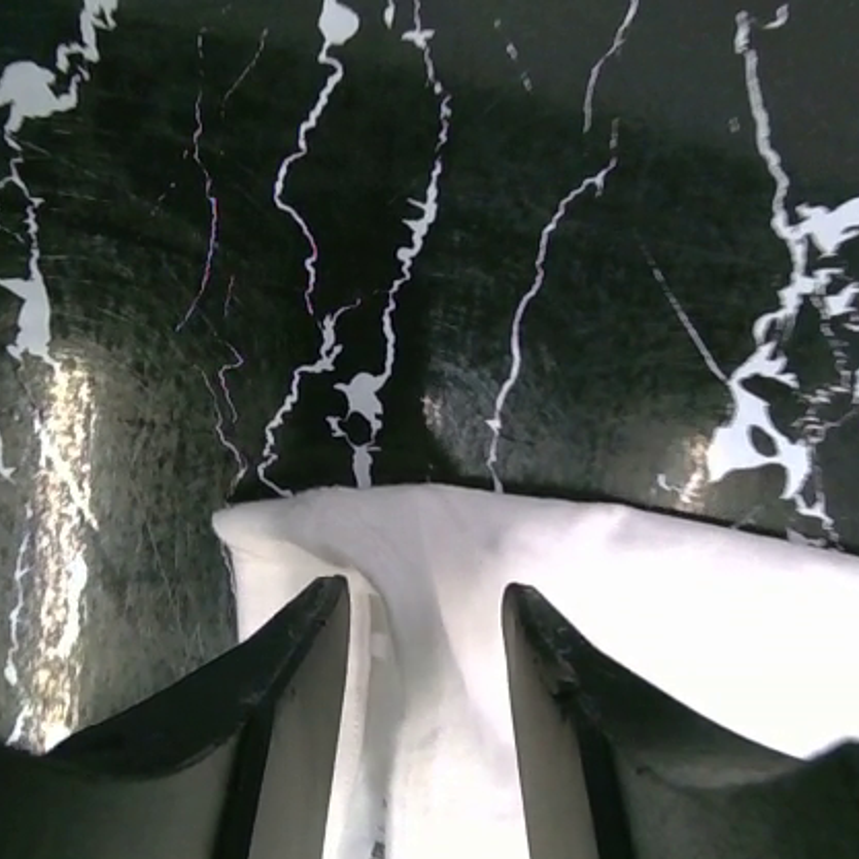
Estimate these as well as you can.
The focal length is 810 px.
Operator: Relative to my gripper, is the white cloth at pixel (800, 647) on the left or the right? Tell me briefly.
Robot: Right, as far as I can tell.
Operator: Along the viewing direction, how far away is the white cloth at pixel (800, 647)? Measure in centimeters. Tell me briefly.
Robot: 19.8 cm, roughly.
